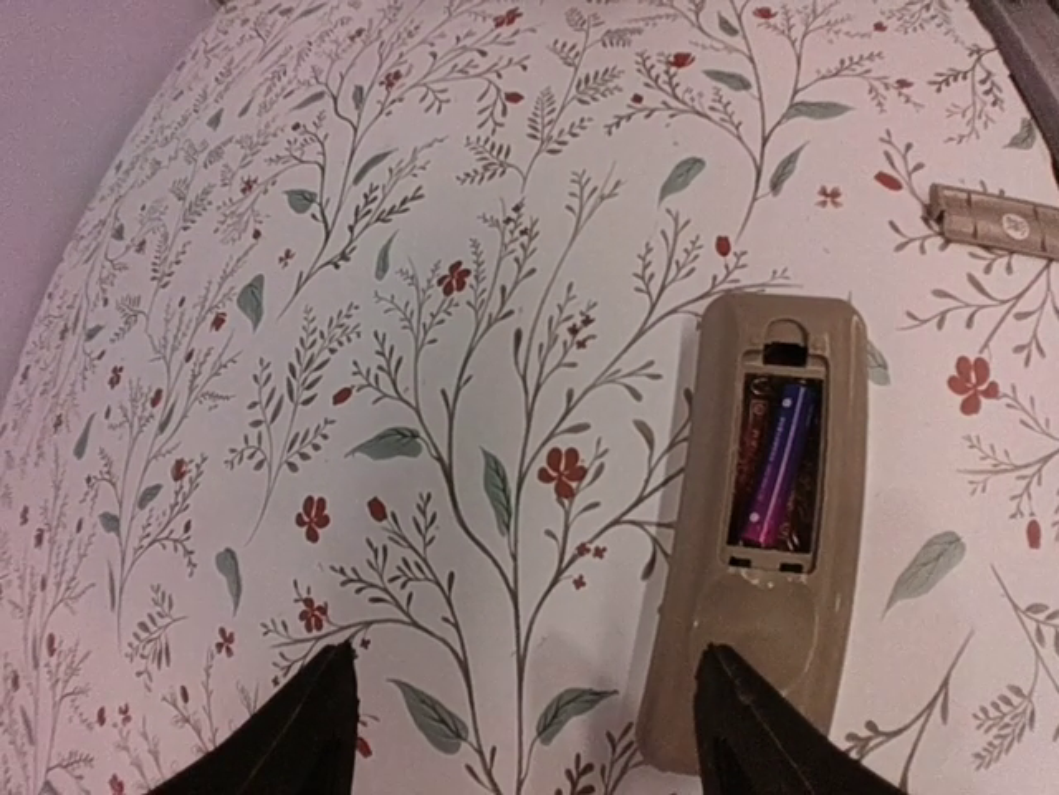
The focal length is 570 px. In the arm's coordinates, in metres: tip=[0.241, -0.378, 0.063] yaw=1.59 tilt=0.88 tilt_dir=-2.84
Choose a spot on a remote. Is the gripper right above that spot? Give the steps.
Remote: pixel (770, 630)
Where the gripper would land: (597, 652)
Error right in the picture ≈ 0.047 m
Error up in the picture ≈ 0.004 m
Picture right, in the arm's axes = (cos(yaw), sin(yaw)) = (cos(1.59), sin(1.59)) = (-0.019, 1.000)
Picture up, in the arm's axes = (-sin(yaw), cos(yaw)) = (-1.000, -0.019)
Move = error right × picture right + error up × picture up = 0.047 × (-0.019, 1.000) + 0.004 × (-1.000, -0.019) = (-0.005, 0.047) m
Target = tip + move = (0.241, -0.378) + (-0.005, 0.047) = (0.236, -0.331) m
Distance to move = √((-0.005)² + 0.047²) = 0.047 m
Lined up (within 0.02 m)? 0.047 ≥ 0.02, so no
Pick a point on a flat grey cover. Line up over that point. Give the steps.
Flat grey cover: pixel (1001, 219)
Where the gripper would land: (597, 652)
Error right in the picture ≈ 0.157 m
Error up in the picture ≈ 0.122 m
Picture right, in the arm's axes = (cos(yaw), sin(yaw)) = (cos(1.59), sin(1.59)) = (-0.019, 1.000)
Picture up, in the arm's axes = (-sin(yaw), cos(yaw)) = (-1.000, -0.019)
Move = error right × picture right + error up × picture up = 0.157 × (-0.019, 1.000) + 0.122 × (-1.000, -0.019) = (-0.125, 0.155) m
Target = tip + move = (0.241, -0.378) + (-0.125, 0.155) = (0.116, -0.223) m
Distance to move = √((-0.125)² + 0.155²) = 0.199 m
Lined up to begin with (within 0.02 m)? 0.199 ≥ 0.02, so no
